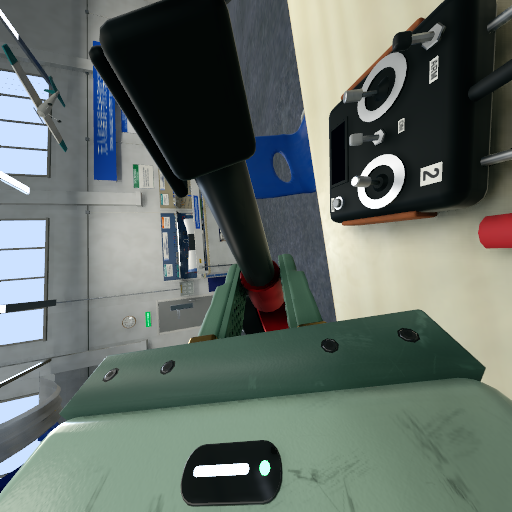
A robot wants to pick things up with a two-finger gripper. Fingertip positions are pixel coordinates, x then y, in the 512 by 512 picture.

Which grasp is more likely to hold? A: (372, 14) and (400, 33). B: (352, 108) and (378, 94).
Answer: B

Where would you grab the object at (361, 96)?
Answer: [[367, 80], [370, 109]]

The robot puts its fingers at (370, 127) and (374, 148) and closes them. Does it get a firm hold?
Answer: Yes

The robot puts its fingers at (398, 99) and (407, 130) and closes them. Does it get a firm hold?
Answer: No

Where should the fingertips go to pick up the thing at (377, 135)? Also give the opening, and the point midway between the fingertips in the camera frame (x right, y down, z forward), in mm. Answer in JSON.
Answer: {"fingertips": [[370, 123], [375, 152]], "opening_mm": 33, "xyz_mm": [128, -129, 208]}

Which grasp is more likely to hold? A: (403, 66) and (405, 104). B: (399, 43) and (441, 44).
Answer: B

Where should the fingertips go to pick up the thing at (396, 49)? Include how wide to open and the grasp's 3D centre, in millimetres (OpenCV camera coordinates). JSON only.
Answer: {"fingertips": [[423, 18], [423, 62]], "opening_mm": 34, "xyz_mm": [140, -179, 159]}

